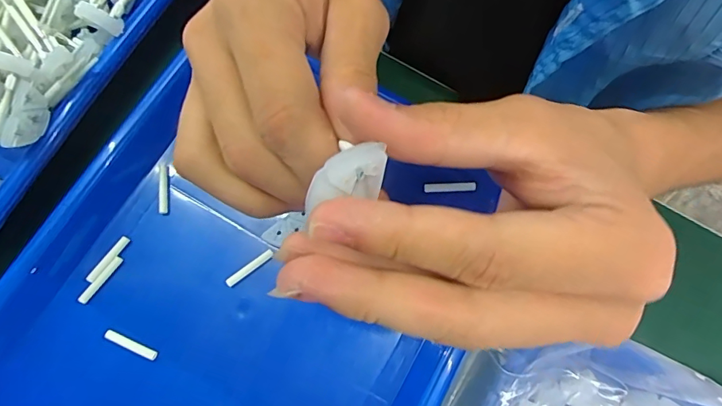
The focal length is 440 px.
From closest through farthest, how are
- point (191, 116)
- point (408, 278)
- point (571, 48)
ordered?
point (408, 278) → point (191, 116) → point (571, 48)

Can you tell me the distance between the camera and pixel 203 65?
153 mm

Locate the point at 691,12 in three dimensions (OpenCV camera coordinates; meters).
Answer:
(0.129, -0.074, 0.170)

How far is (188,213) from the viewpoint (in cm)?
28.9

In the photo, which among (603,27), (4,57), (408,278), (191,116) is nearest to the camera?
(408,278)

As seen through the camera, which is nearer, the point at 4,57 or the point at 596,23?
the point at 596,23

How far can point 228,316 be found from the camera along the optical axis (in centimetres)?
26.9

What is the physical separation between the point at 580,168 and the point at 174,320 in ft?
0.80

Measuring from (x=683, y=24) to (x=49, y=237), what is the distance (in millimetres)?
339

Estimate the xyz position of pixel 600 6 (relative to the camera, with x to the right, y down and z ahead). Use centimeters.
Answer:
(9.5, -7.8, 17.3)

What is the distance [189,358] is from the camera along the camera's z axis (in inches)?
10.27

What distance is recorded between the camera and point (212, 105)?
14.9 centimetres

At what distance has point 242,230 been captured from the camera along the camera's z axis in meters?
0.28

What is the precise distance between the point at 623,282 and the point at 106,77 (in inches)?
12.11

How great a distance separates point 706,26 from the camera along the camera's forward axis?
6.75 inches

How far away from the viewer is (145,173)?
291 mm

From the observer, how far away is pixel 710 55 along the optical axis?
186 mm

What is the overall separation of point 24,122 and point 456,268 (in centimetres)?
27.0

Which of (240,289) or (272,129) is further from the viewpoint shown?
(240,289)

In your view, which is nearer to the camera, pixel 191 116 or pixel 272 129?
pixel 272 129

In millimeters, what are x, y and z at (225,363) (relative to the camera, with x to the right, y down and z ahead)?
(-81, 96, 261)

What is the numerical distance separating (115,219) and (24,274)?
0.06 m

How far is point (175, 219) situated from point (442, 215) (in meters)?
0.23
